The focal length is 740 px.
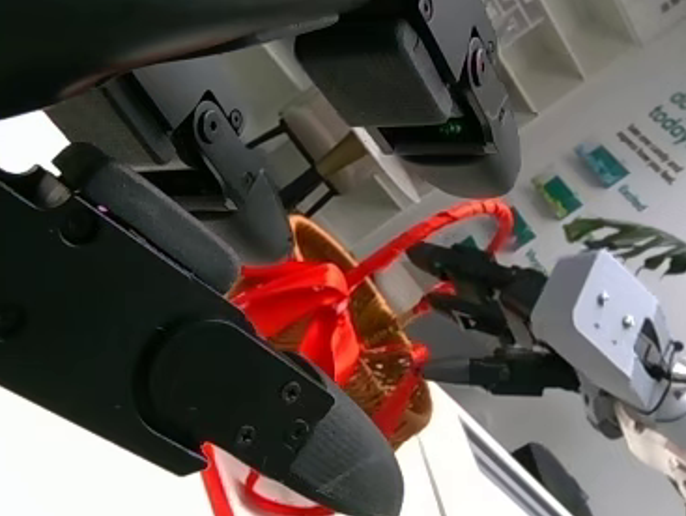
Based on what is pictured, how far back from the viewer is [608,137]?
12.439ft

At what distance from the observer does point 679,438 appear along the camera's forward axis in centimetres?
41.1

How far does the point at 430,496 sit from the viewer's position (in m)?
0.715

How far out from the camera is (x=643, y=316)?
381 millimetres

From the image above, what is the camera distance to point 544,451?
8.558ft

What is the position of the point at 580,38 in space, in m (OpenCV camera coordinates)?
(1.392, -1.289, 4.202)

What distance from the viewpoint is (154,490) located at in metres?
0.389

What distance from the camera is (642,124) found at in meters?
3.692

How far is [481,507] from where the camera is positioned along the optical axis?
2.682ft

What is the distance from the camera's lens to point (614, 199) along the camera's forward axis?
11.645ft

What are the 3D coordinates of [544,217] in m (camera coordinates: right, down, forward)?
(1.039, -0.209, 3.768)

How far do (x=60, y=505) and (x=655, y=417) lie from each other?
305mm

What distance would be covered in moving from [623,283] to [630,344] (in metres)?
0.031

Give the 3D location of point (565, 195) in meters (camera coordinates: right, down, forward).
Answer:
(1.146, -0.324, 3.759)
